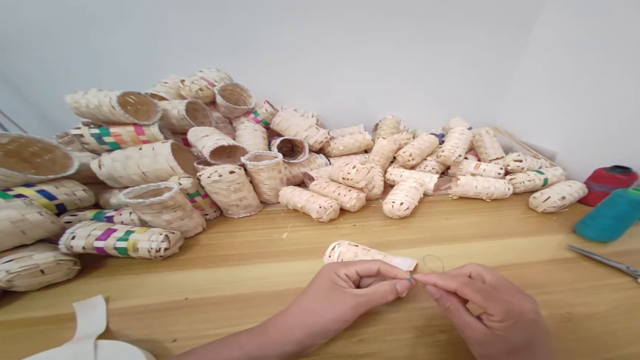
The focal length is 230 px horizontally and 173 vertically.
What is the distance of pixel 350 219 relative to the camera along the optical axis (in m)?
0.396

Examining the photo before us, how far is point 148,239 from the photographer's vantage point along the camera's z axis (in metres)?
0.347

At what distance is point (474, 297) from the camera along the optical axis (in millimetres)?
136

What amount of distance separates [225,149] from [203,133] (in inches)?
2.49

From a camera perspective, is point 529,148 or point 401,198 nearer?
point 401,198

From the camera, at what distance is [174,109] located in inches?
19.63

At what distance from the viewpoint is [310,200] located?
398 mm

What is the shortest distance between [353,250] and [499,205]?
33.9 centimetres

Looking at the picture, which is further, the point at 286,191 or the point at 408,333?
the point at 286,191

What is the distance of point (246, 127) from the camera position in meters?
0.540

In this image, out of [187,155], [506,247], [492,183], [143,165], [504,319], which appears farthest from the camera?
[187,155]

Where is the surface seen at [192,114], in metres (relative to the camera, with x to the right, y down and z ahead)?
(-0.234, -0.159, 0.558)

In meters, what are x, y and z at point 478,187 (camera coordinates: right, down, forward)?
(0.298, 0.015, 0.391)

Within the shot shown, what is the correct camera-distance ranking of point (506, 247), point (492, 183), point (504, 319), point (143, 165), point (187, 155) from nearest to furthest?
point (504, 319) → point (506, 247) → point (492, 183) → point (143, 165) → point (187, 155)

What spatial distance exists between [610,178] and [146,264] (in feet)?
2.492

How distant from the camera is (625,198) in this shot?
22.3cm

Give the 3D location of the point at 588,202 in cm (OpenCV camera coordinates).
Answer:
(50.7, 4.7, 33.8)

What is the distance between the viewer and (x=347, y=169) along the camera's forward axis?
406mm

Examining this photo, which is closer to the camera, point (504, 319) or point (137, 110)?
point (504, 319)

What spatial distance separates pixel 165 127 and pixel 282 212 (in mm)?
286

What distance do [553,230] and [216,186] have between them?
0.556 metres

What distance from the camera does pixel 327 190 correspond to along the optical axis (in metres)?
0.428

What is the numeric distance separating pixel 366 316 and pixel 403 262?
0.280 feet
